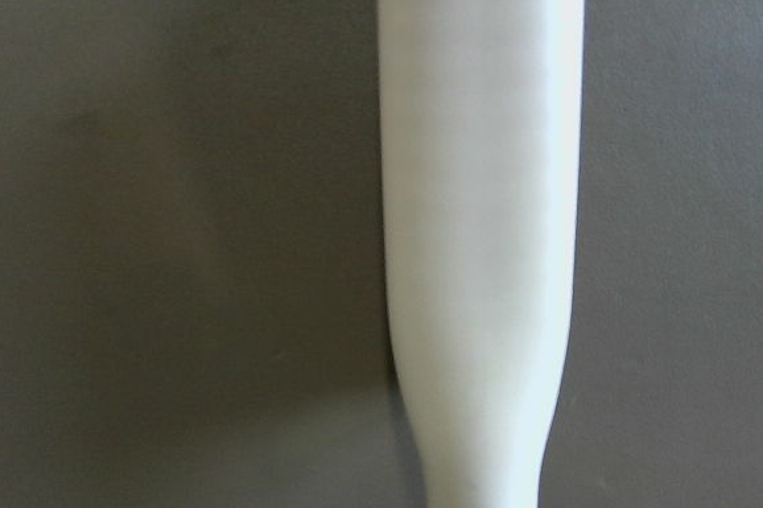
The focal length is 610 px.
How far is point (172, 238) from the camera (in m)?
0.187
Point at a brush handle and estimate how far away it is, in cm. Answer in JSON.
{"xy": [479, 37], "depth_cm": 13.4}
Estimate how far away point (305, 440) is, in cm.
19.6
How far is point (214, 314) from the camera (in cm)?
19.1
